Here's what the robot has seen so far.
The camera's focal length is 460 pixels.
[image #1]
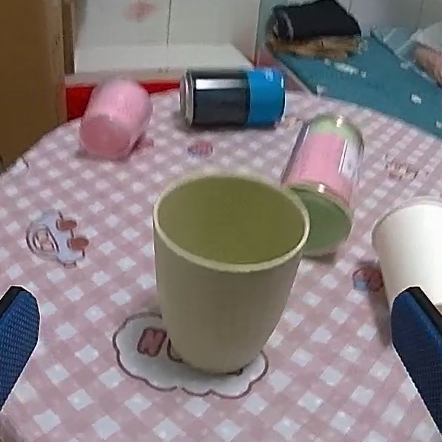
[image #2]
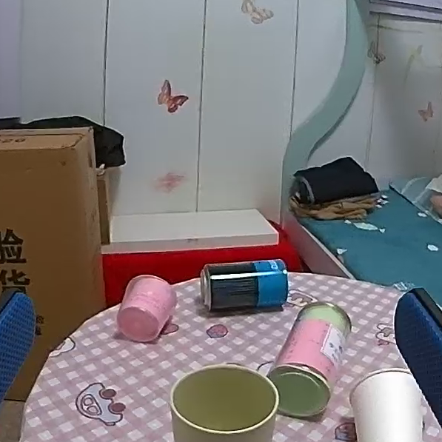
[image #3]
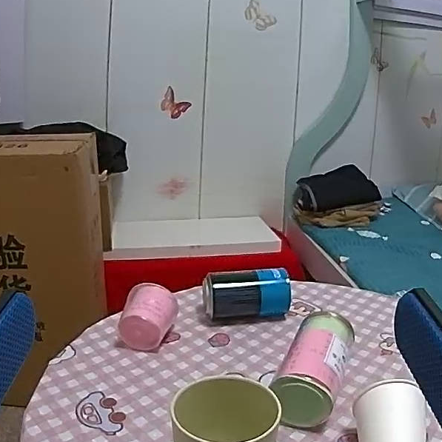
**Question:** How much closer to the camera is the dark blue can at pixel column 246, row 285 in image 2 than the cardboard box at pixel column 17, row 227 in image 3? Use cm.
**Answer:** 51.9 cm

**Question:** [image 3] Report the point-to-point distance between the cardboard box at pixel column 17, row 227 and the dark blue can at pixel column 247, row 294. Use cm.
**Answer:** 76.6 cm

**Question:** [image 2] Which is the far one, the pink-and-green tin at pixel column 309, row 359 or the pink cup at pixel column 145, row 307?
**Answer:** The pink cup

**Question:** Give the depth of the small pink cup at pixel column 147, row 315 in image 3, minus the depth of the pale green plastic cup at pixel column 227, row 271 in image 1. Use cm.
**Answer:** 31.8 cm

